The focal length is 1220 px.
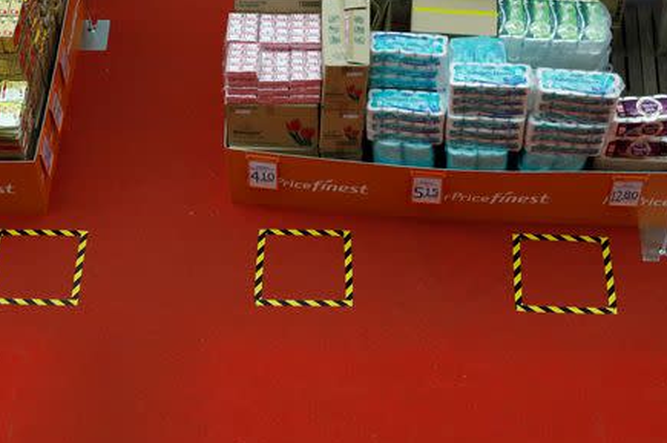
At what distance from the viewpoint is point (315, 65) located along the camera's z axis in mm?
10539

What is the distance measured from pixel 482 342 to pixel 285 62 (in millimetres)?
2936

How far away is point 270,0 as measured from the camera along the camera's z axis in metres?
11.2

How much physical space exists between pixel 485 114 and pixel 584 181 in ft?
3.64

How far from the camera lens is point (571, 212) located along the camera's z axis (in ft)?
37.0

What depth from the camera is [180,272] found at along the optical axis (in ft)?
36.0

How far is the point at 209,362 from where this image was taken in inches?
409

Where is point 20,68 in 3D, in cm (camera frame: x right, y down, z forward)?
(-281, -138, 1078)

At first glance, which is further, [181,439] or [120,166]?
[120,166]

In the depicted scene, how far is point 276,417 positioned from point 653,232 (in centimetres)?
391

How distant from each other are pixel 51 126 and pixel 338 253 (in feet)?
9.81

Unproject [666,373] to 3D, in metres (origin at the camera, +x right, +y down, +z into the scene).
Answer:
(2.74, 1.25, 10.45)

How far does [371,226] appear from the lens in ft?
37.4

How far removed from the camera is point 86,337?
1051 cm

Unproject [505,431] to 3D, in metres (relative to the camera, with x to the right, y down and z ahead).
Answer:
(1.37, 1.69, 10.07)

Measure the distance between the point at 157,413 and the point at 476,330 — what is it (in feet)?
9.25

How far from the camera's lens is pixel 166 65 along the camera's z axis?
12.7m

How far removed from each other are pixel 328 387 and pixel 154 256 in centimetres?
208

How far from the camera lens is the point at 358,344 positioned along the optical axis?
415 inches
